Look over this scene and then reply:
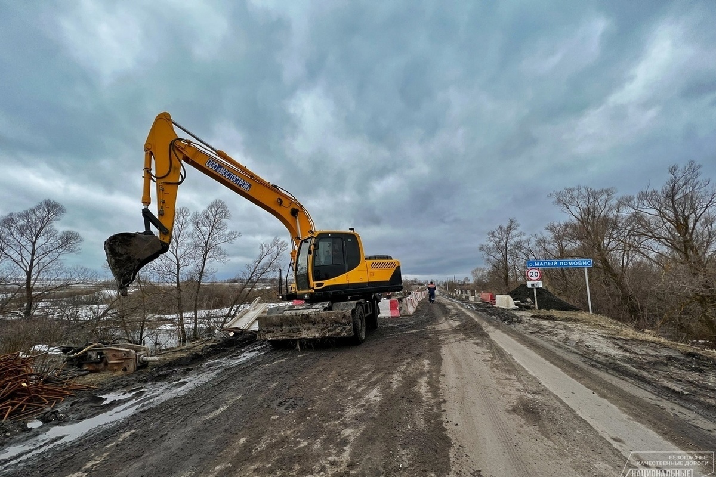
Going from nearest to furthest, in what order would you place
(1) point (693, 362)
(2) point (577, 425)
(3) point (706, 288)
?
(2) point (577, 425)
(1) point (693, 362)
(3) point (706, 288)

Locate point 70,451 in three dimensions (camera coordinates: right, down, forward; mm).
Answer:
(-3035, 2249, 3145)

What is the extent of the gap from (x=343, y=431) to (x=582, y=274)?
3087 cm

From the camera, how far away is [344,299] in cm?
892

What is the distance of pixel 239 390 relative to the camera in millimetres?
4738

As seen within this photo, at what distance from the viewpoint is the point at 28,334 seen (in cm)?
864

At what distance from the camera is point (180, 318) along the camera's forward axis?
15.8 meters

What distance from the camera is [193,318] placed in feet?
53.6

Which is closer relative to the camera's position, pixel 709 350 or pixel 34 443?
pixel 34 443

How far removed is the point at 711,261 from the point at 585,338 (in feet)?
40.4

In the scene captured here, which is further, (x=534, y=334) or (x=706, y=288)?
(x=706, y=288)

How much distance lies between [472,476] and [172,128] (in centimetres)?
896

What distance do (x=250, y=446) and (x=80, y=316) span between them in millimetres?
12598

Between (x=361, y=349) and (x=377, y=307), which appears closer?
(x=361, y=349)

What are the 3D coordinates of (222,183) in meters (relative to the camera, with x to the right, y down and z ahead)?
(-3.86, -1.56, 8.52)

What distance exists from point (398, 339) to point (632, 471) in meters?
6.58

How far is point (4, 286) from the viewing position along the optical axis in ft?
46.2

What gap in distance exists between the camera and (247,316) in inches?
475

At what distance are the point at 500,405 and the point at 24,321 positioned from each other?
46.5 ft

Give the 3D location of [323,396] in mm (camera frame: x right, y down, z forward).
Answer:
(-495, 2284, 4301)

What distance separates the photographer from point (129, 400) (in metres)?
4.68

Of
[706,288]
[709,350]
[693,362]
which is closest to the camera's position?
[693,362]

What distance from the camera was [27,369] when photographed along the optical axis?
5.15m
